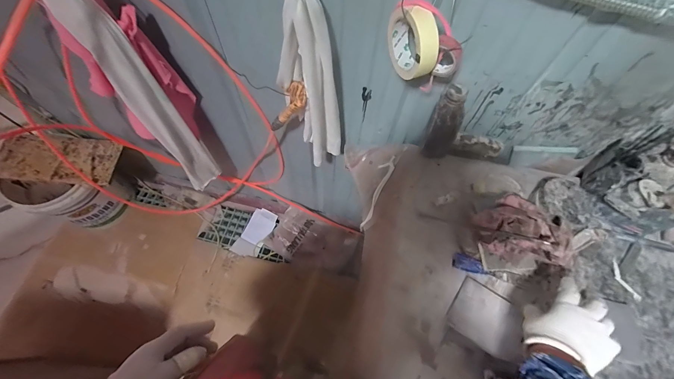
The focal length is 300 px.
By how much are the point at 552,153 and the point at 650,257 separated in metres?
0.277

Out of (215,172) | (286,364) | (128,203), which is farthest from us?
(128,203)

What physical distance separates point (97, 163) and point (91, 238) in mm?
432

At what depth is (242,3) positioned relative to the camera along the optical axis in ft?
1.829

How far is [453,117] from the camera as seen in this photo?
603 mm

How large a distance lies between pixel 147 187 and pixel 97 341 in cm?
68.1

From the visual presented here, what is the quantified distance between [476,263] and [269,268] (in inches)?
37.18

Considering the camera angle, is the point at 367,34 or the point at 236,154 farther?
the point at 236,154

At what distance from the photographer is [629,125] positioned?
0.568 metres

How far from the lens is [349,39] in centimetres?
56.7

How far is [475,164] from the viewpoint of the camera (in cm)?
70.2

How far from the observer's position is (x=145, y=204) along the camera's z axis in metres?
1.424

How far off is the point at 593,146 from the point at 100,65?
1036 mm

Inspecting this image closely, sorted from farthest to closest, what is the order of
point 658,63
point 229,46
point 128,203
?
point 128,203 > point 229,46 > point 658,63

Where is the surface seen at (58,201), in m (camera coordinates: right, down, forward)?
(-0.980, 0.043, 1.044)

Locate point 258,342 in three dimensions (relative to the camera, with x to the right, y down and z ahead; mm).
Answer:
(-311, 609, 1180)

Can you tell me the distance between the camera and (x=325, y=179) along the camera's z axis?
1.111 metres

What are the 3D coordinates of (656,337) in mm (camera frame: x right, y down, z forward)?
(587, 271, 546)

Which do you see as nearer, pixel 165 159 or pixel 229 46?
pixel 229 46

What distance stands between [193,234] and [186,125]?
2.221ft

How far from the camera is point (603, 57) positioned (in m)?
0.483

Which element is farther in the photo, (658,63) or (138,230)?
(138,230)

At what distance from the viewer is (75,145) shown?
1077 mm
